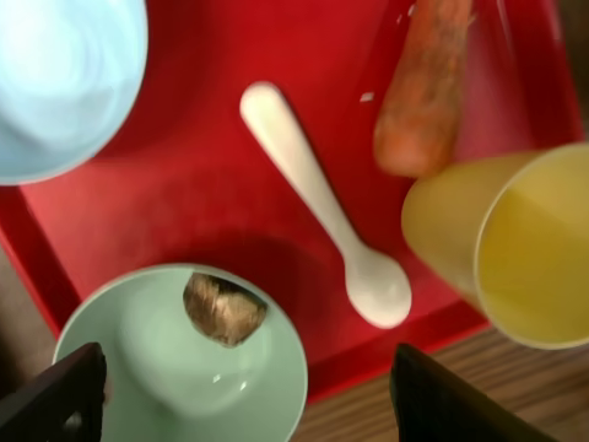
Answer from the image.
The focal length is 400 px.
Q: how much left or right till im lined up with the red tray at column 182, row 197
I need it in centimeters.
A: My estimate is 3.7 cm left.
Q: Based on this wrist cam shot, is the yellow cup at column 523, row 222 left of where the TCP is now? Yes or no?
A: no
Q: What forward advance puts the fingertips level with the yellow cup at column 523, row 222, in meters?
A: About 0.098 m, forward only.
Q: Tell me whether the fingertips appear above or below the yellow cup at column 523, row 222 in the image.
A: In the image, the fingertips are below the yellow cup at column 523, row 222.
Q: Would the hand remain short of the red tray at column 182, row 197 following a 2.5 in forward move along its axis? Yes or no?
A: yes
